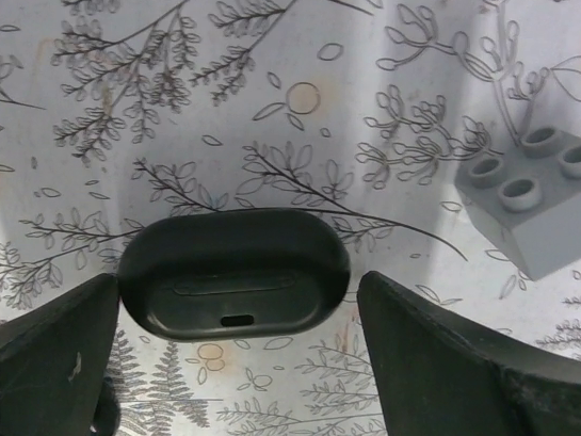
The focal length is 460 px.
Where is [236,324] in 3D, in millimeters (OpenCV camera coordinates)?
(-16, 31, 131)

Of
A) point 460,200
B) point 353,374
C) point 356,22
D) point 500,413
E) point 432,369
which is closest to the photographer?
point 500,413

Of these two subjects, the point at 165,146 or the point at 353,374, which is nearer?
the point at 165,146

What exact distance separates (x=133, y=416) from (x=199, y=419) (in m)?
0.026

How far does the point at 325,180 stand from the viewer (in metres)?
0.139

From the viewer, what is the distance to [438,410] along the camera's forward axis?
9.1 cm

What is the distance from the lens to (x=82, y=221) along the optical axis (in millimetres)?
134

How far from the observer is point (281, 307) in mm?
131

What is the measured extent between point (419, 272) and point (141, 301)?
0.091m

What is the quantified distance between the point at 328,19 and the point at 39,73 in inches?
2.99

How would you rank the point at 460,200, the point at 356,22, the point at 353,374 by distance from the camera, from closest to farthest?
the point at 356,22
the point at 460,200
the point at 353,374

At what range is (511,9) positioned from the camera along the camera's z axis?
125mm

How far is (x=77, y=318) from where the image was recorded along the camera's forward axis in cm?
10.5

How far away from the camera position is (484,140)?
5.53 inches

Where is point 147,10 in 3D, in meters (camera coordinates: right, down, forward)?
(-0.036, -0.052, 0.111)

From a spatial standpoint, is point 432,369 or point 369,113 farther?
point 369,113

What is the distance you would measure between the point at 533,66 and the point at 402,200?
0.050m

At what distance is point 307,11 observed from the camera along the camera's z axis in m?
0.118

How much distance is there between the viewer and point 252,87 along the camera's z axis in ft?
0.406

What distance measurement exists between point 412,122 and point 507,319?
0.284 ft

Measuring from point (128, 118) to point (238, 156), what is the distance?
0.032m

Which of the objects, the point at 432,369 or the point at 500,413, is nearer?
the point at 500,413

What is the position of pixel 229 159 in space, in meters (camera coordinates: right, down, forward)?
(-0.018, -0.017, 0.132)
